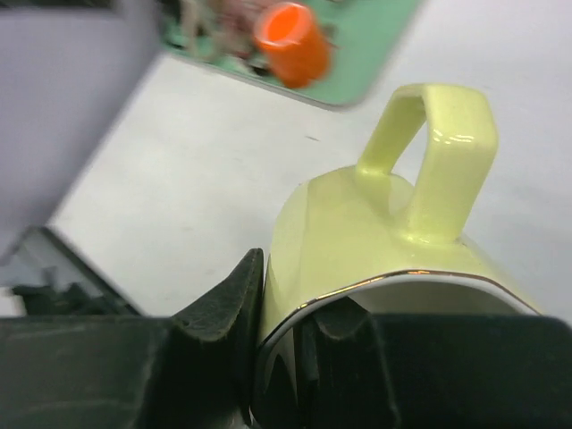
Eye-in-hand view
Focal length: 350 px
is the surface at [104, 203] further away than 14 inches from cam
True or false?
true
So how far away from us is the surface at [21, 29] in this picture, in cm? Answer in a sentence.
The depth of the surface at [21, 29] is 53.7 centimetres.
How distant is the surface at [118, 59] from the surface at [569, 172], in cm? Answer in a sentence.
Between the surface at [569, 172] and the surface at [118, 59], the distance is 73.6 centimetres.
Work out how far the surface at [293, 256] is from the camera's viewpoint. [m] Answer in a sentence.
The estimated depth of the surface at [293, 256] from the camera is 0.106 metres.
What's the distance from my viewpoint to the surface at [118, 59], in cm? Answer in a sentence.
The distance between the lens and the surface at [118, 59] is 67.0 centimetres.
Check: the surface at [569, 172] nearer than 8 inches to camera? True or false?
false
